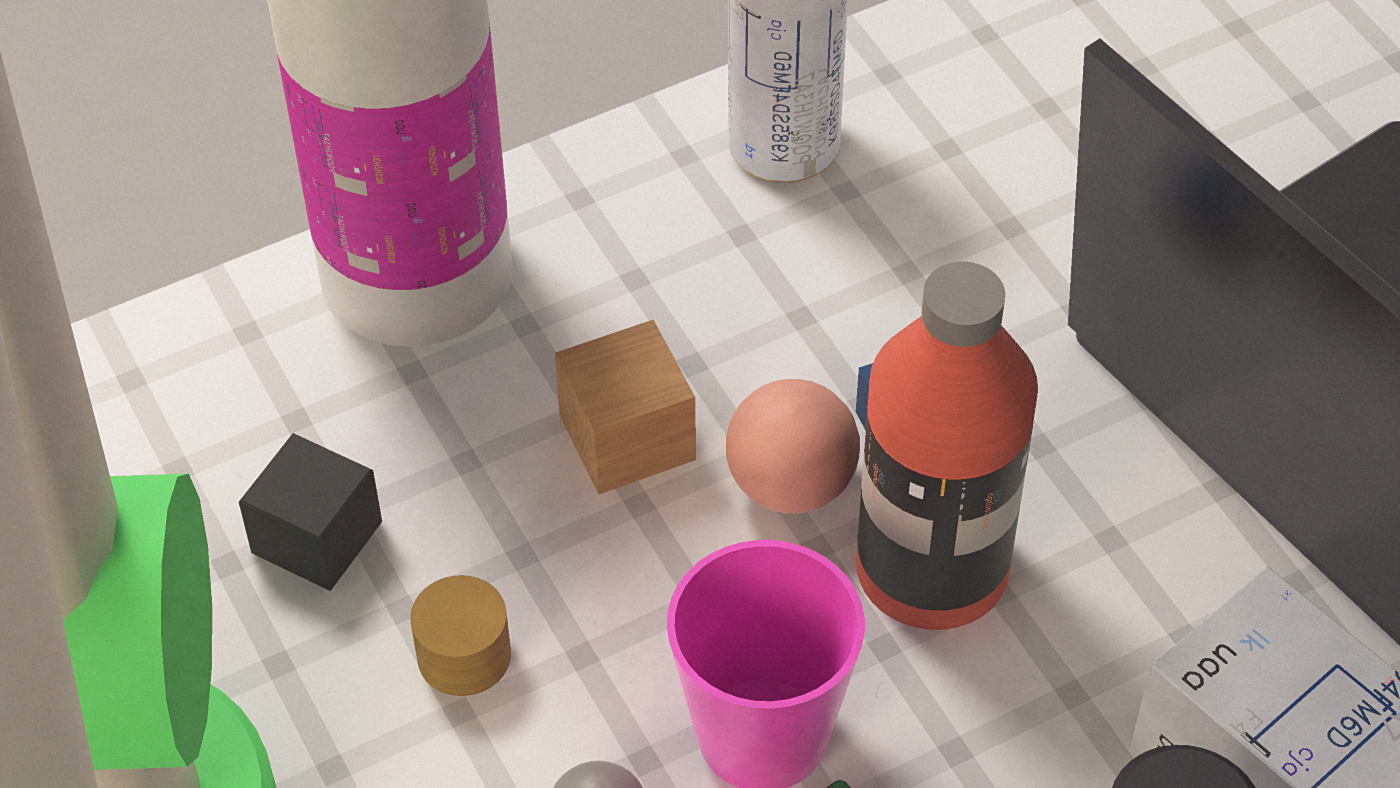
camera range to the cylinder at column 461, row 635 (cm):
106.8
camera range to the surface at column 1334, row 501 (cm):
107.2
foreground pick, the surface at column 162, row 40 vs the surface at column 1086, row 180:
surface at column 1086, row 180
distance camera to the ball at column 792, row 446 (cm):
109.7
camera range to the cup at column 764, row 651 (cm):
107.3
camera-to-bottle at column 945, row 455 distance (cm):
100.6
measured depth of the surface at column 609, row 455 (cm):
112.7
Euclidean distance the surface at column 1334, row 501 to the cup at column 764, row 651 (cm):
23.6
